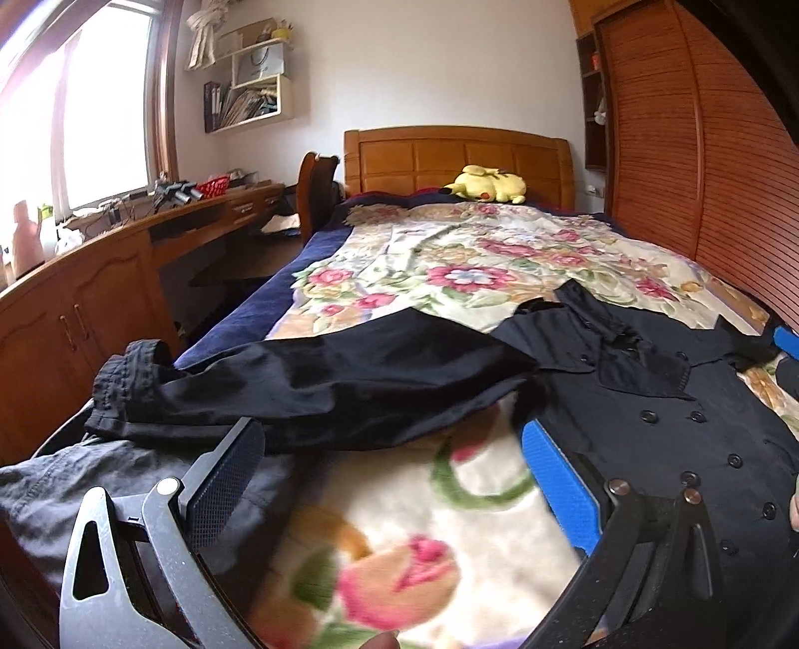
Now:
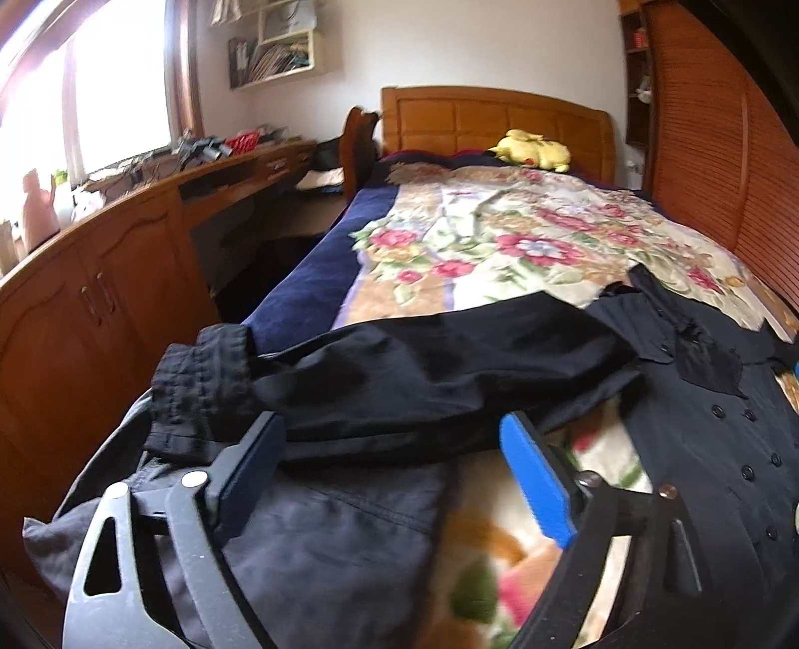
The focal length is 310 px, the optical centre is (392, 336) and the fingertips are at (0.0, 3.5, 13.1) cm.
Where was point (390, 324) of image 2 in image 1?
[276, 344]
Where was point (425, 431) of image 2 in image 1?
[277, 426]
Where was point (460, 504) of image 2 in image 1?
[319, 498]
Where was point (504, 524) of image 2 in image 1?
[355, 520]
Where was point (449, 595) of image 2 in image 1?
[292, 577]
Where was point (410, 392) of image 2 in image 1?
[276, 396]
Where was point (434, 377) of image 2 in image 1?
[296, 385]
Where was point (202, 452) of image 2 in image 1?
[120, 430]
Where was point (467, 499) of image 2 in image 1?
[326, 494]
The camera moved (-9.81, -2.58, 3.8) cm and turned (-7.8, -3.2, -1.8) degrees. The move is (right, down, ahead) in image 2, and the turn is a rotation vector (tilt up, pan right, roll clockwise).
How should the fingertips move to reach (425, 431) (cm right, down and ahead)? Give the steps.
In image 1: (277, 426)
Lens distortion: too large to triangulate
Depth ≈ 19.1 cm
Right of the camera ≈ 2.2 cm
Down from the camera ≈ 6.1 cm
Offset = (right, down, depth) − fingertips = (2.2, 6.1, 19.1) − (0.0, 3.5, 13.1) = (2.2, 2.6, 6.0) cm
Would closing now pinch that exact spot? no
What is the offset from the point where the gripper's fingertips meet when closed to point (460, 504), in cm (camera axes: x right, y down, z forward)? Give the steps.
In image 1: (319, 498)
Lens distortion: too large to triangulate
Depth ≈ 19.8 cm
Right of the camera ≈ 5.0 cm
Down from the camera ≈ 12.2 cm
Offset = (right, down, depth) − fingertips = (5.0, 12.2, 19.8) − (0.0, 3.5, 13.1) = (5.0, 8.7, 6.7) cm
Would closing now pinch that exact spot? no
